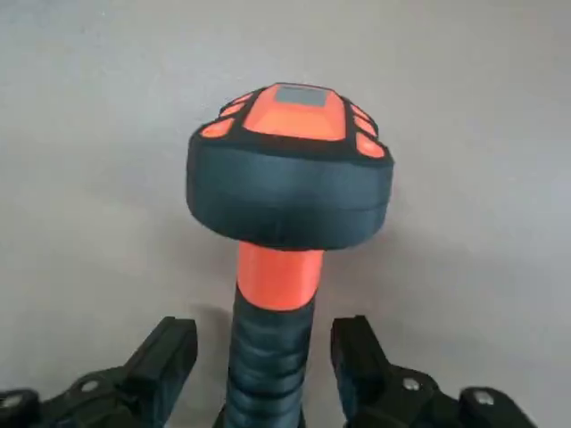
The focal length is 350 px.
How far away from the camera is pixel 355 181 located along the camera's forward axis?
9.1cm

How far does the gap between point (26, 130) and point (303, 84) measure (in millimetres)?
155

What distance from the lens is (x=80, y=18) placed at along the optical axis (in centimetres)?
18.2

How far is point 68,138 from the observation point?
0.189m

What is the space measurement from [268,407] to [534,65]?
0.683 ft

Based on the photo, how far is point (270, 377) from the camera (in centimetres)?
12.1

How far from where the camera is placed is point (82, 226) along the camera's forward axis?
0.194 metres

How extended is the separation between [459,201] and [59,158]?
22.2cm

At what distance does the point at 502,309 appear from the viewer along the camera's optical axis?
0.193 metres

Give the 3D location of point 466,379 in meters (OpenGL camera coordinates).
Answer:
(0.103, -0.094, -0.198)

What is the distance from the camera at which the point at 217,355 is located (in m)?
0.200

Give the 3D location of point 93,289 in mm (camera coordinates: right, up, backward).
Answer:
(-112, -41, -198)

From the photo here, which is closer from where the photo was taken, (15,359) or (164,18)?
(164,18)

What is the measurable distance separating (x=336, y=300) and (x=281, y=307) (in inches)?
3.47

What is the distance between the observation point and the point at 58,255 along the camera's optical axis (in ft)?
0.643

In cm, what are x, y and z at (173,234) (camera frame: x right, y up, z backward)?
(-6.4, -1.0, -19.3)

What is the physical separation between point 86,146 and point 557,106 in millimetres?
254

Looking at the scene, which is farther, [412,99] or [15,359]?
[15,359]

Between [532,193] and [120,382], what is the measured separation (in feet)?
0.685

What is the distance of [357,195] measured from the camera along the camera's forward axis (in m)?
0.092
